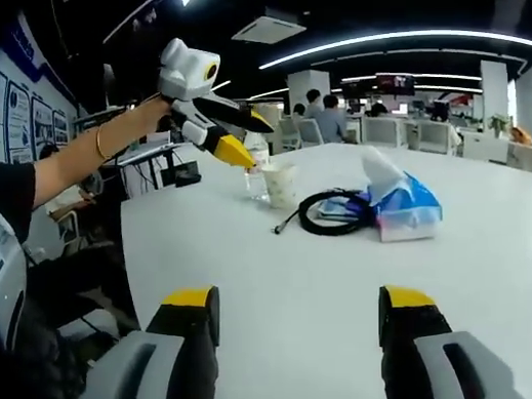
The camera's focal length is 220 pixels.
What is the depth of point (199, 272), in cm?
26.5
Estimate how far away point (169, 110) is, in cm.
24.4
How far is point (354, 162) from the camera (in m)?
0.82
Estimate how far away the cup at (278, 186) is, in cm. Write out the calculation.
Real size ~ 5.5 cm
Edge pixels: (267, 186), (294, 186)
Size in pixels = 294 - 267 = 27 px
Depth = focal length * real size / size in pixels = 220 * 5.5 / 27 = 44.8 cm
